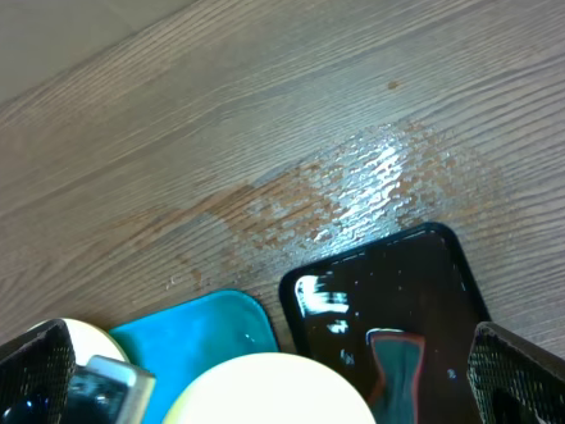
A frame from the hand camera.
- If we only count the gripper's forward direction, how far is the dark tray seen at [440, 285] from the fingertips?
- 11 in
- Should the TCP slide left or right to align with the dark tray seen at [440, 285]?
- right
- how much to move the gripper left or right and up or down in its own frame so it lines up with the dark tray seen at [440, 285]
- right: 7 in, then down: 8 in
